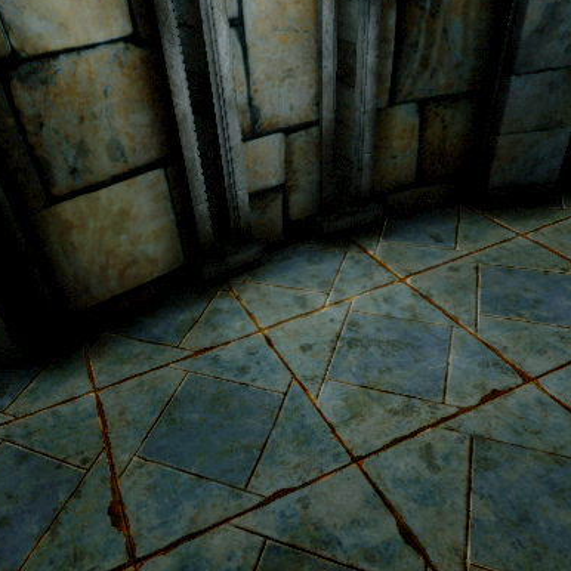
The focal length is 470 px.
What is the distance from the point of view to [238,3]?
7.91ft

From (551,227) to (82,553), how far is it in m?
3.32

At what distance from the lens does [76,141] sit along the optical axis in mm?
2196

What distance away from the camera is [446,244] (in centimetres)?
325

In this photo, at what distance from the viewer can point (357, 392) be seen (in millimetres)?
2254

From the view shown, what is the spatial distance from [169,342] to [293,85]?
5.33ft

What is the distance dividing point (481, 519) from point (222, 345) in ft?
4.69

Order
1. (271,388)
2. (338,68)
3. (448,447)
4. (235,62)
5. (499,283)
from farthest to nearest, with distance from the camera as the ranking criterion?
(338,68), (499,283), (235,62), (271,388), (448,447)

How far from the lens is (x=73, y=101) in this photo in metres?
2.12

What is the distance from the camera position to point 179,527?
1742mm

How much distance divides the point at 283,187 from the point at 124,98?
114cm

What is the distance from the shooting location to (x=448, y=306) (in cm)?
273

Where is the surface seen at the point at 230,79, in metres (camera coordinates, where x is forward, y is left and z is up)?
(2.52, 0.30, 1.07)

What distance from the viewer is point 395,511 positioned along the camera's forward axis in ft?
5.84

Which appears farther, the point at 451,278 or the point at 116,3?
the point at 451,278

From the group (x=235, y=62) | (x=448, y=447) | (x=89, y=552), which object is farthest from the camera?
(x=235, y=62)

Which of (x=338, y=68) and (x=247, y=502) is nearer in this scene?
(x=247, y=502)

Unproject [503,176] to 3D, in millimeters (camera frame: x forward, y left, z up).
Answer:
(3433, -1466, 729)

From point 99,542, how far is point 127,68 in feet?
6.79

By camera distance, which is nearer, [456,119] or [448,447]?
[448,447]

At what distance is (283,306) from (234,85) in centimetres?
124

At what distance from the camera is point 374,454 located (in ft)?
6.49

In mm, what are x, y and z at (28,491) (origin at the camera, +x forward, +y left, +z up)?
(1876, 1096, -881)
